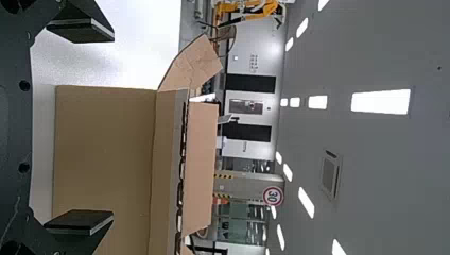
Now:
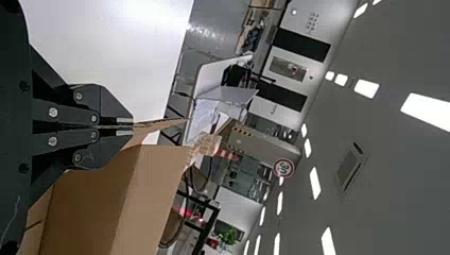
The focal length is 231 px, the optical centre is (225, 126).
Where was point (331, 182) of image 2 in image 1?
[320, 194]
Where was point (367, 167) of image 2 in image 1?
[345, 167]
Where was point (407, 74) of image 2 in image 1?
[344, 81]
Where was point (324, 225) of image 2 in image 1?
[330, 239]
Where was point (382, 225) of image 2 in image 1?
[379, 214]
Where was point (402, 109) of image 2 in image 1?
[353, 109]
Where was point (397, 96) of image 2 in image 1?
[344, 99]
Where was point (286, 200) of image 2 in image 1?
[285, 230]
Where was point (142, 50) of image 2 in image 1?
[154, 68]
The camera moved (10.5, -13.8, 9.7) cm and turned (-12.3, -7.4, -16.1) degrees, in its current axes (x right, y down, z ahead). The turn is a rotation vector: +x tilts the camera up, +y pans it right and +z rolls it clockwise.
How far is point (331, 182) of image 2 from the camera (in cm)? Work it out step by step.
Same point in image 1: (320, 194)
Lens distortion: small
Without the rotation = (320, 194) rotated by (12.3, 7.4, 16.1) degrees = (334, 173)
Disparity in y = 173 − 182 = -9 px, too small to triangulate
Depth by eye ≈ 457.3 cm
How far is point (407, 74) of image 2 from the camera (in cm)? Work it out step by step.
Same point in image 1: (344, 81)
Lens distortion: small
Without the rotation = (344, 81) rotated by (12.3, 7.4, 16.1) degrees = (409, 66)
Disparity in y = 66 − 74 = -8 px, too small to triangulate
Depth by eye ≈ 344.4 cm
